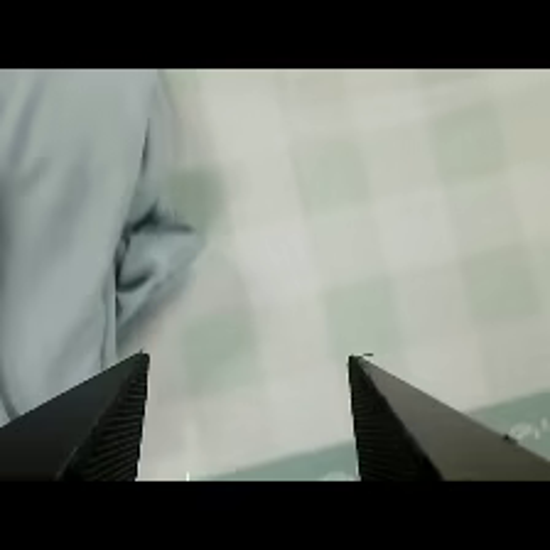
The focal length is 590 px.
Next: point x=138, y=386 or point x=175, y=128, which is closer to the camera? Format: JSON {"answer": "point x=138, y=386"}
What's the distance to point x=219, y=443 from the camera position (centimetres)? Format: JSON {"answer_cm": 30}
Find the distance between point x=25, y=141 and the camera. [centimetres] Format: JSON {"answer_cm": 26}
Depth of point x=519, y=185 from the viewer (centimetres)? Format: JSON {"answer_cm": 31}
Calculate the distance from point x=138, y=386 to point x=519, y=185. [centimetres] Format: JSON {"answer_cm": 26}
